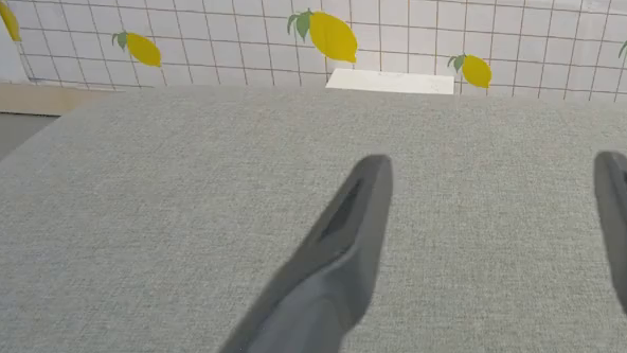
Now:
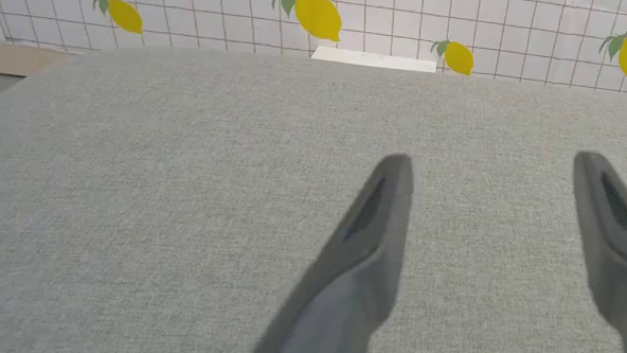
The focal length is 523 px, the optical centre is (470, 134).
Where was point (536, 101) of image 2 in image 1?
[563, 120]
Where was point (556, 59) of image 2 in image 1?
[575, 66]
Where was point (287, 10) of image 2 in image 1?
[302, 34]
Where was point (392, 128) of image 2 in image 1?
[417, 160]
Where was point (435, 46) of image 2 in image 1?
[452, 60]
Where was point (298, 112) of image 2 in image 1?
[320, 149]
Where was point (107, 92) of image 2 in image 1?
[127, 139]
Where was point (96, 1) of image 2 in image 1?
[115, 37]
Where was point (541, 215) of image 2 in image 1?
[580, 248]
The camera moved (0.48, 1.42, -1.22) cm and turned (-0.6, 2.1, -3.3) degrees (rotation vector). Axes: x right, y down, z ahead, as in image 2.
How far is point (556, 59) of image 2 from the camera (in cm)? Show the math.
In image 1: (575, 66)
Lens distortion: small
Corrected for the turn = (575, 66) rotated by (0.6, -2.1, 3.3) degrees = (559, 66)
Shift in y = 66 − 59 = 7 px, too small to triangulate
Estimated depth ≈ 89.0 cm
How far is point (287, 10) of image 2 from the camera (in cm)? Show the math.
In image 1: (302, 34)
Lens distortion: small
Corrected for the turn = (302, 34) rotated by (0.6, -2.1, 3.3) degrees = (287, 17)
Shift in y = 17 − 10 = 7 px, too small to triangulate
Estimated depth ≈ 84.0 cm
